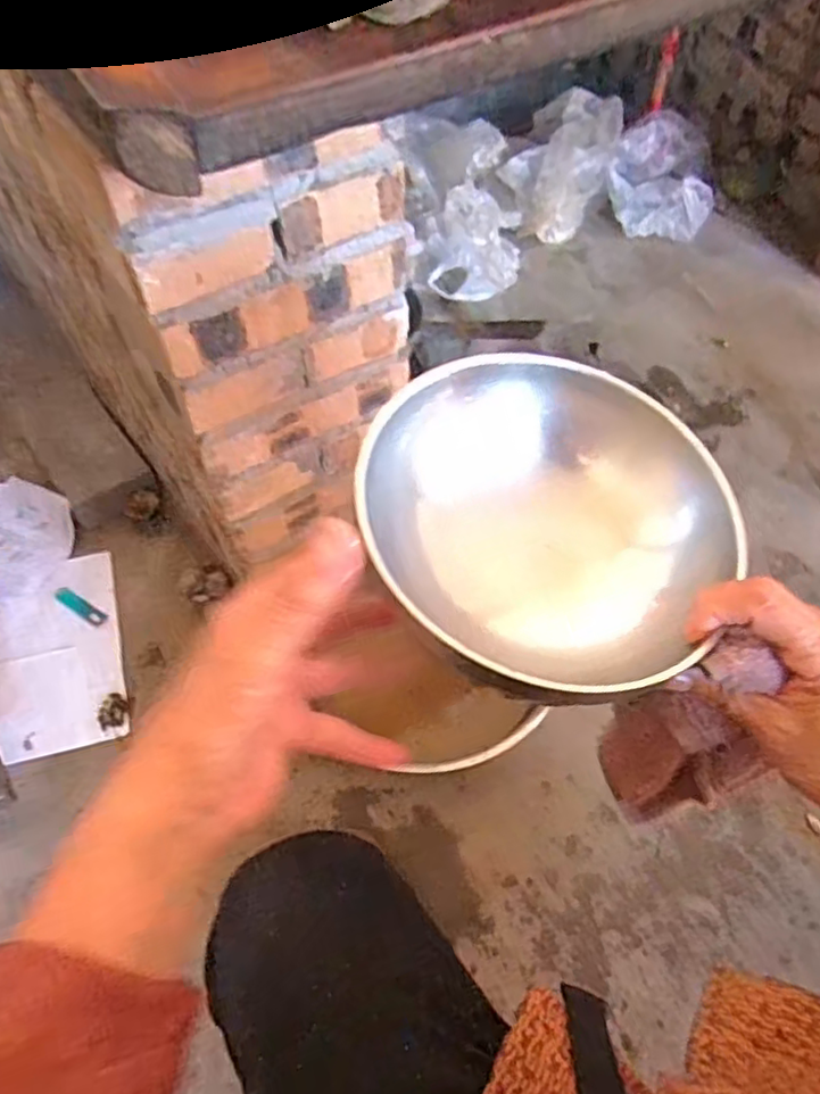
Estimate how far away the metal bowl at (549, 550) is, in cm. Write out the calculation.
Edges: (355, 523), (745, 523)
Actual size ≈ 17.0 cm
Size in pixels = 745 - 355 = 390 px
Focal length ≈ 730 px
Depth = focal length · actual size / size in pixels = 730 · 17.0 / 390 = 31.8 cm
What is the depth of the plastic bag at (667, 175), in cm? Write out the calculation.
Edges: (670, 108), (670, 241)
Actual size ≈ 25.0 cm
Size in pixels = 241 - 108 = 133 px
Depth = focal length · actual size / size in pixels = 730 · 25.0 / 133 = 137.2 cm
